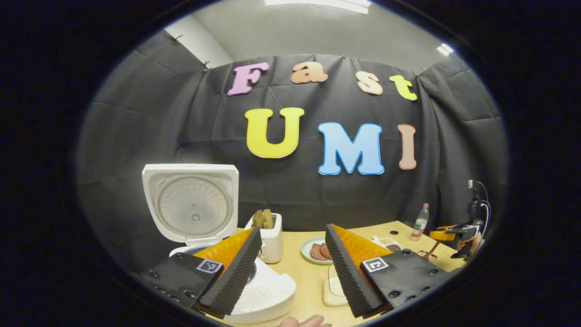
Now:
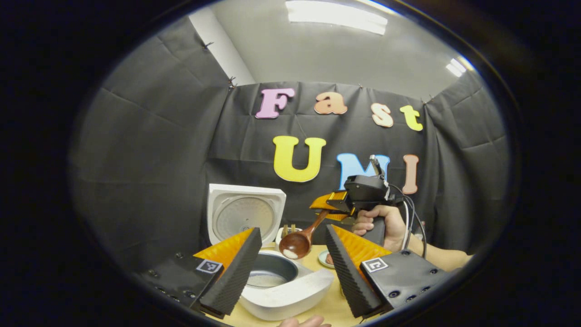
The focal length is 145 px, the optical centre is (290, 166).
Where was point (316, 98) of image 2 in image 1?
[292, 68]
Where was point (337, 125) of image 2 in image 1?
[316, 93]
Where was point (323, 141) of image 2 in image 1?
[301, 111]
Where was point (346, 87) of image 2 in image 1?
[326, 57]
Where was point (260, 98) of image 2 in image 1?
[232, 76]
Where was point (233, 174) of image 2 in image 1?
[206, 157]
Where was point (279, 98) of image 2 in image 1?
[252, 73]
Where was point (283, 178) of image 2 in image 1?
[257, 155]
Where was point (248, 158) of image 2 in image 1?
[220, 137]
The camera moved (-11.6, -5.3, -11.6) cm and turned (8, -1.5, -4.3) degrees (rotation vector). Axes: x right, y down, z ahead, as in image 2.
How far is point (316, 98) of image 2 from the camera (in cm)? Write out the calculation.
Same point in image 1: (292, 68)
Lens distortion: too large to triangulate
Depth by eye ≈ 105.1 cm
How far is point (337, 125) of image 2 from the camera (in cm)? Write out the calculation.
Same point in image 1: (316, 93)
Lens distortion: too large to triangulate
Depth by eye ≈ 96.4 cm
